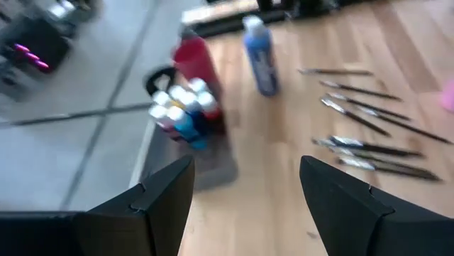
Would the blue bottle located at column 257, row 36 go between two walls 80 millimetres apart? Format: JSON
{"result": true}
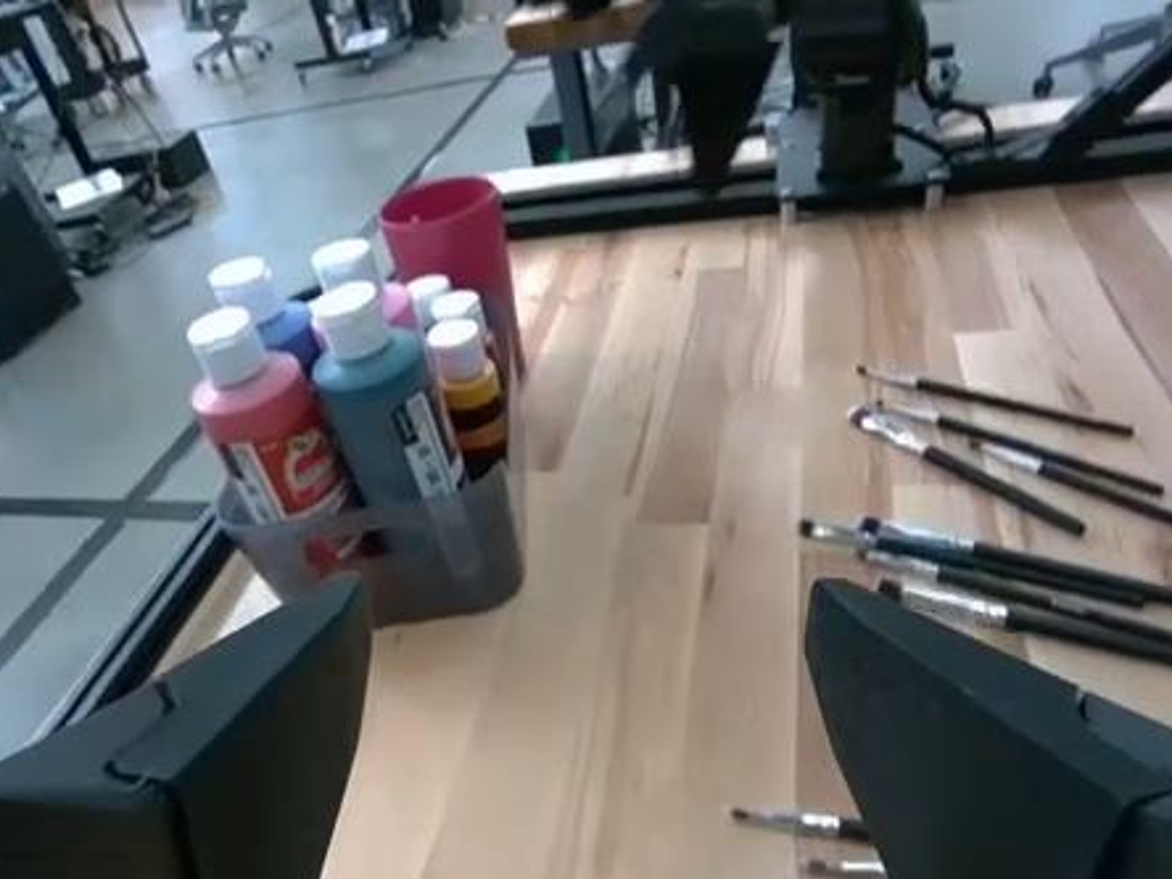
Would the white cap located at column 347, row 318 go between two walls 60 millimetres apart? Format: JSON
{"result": true}
